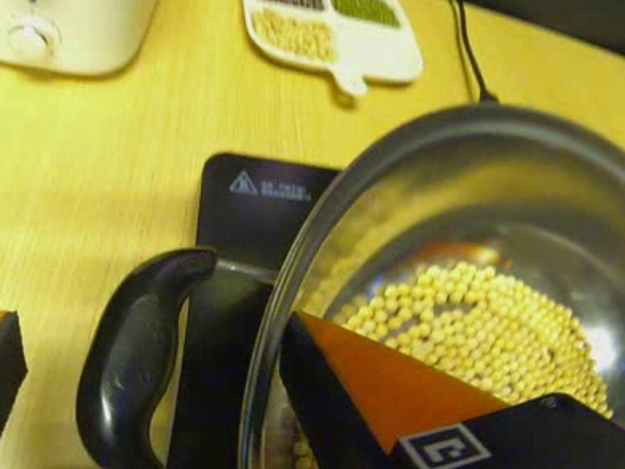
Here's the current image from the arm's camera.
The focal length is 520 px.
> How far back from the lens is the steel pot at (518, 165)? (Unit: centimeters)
It's roughly 23.6 cm from the lens.
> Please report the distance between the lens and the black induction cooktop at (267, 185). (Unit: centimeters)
The depth is 25.2 cm.
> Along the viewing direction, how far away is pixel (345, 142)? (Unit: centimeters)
Depth: 34.7 cm.
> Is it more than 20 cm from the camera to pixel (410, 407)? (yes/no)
No.
